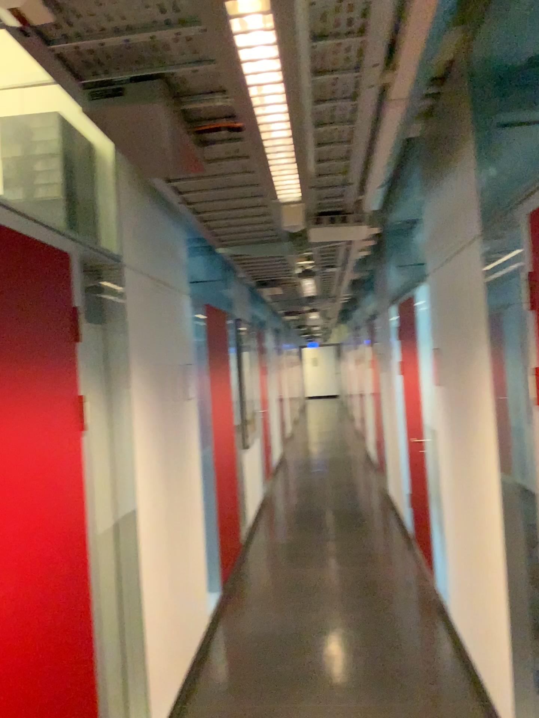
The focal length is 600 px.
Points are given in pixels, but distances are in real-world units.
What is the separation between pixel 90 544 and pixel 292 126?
1.80 metres

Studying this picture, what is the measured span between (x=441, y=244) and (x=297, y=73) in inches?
66.0

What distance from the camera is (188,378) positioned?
12.8 ft

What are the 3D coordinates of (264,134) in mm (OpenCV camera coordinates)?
(-11, -534, 1475)

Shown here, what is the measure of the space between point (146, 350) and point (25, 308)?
126cm

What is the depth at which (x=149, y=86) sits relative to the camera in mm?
1310

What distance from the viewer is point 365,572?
4.53 meters

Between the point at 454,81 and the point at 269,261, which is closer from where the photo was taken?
the point at 454,81

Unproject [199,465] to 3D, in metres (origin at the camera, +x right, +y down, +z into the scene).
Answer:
(-0.48, 0.80, 4.16)

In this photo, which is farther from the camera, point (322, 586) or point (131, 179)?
point (322, 586)

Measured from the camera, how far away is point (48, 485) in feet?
5.87

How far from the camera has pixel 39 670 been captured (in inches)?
65.9

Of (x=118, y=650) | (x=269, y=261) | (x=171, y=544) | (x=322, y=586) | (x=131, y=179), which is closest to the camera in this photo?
(x=118, y=650)

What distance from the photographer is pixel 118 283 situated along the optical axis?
8.60ft

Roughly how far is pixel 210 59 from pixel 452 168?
1.64 m

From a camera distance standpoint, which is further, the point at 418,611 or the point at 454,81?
the point at 418,611

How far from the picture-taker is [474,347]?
2.52 m

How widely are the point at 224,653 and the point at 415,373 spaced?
6.75ft

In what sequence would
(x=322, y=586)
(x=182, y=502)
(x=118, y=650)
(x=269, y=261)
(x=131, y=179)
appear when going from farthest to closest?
(x=322, y=586) → (x=269, y=261) → (x=182, y=502) → (x=131, y=179) → (x=118, y=650)

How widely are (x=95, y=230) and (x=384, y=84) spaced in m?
1.50

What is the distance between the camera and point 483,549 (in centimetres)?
257

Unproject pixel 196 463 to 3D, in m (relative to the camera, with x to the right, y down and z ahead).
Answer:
(-0.49, 0.76, 4.07)

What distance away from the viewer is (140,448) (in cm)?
274
